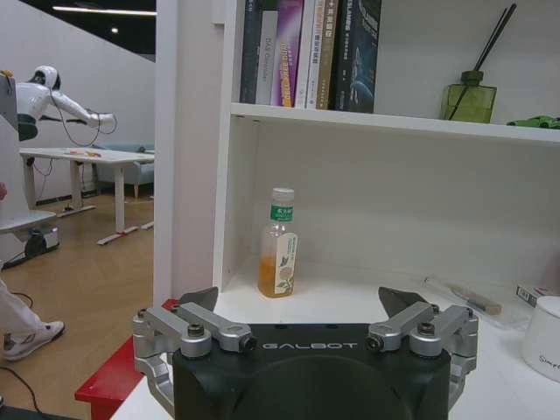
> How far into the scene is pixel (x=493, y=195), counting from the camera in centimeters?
77.2
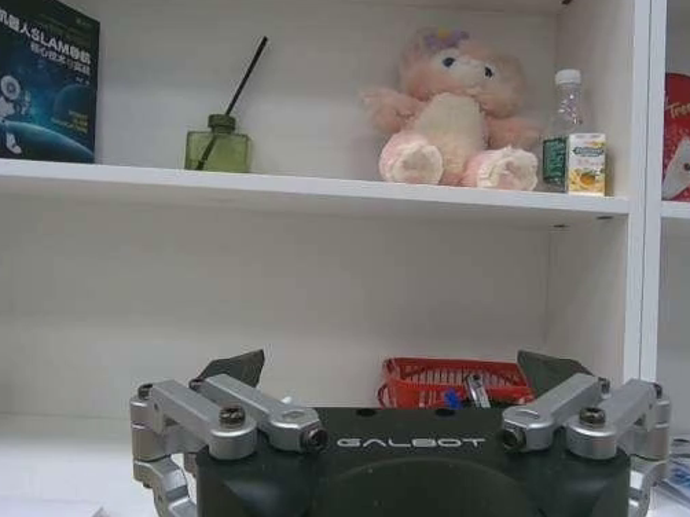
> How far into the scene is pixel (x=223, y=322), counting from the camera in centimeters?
83.0
